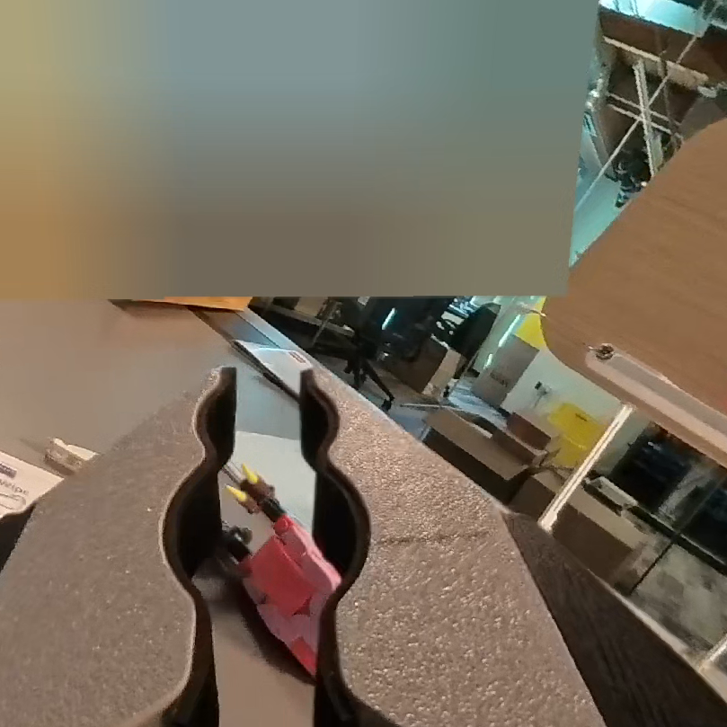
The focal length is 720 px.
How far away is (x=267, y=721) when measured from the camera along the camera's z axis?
0.230 metres

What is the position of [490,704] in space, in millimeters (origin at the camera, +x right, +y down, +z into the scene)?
(12, 34, 70)

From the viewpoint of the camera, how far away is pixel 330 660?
73 mm

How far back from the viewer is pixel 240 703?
230mm

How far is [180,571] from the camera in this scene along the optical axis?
88 millimetres

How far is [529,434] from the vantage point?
338.8cm

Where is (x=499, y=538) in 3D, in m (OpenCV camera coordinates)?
(0.017, 0.023, 0.093)

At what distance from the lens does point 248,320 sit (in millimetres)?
809

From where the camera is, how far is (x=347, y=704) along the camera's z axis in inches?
2.70

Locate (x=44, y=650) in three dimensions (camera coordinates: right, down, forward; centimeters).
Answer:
(-3.4, 3.0, 7.0)

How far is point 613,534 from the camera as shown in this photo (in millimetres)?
2851

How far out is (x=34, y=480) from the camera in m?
0.273
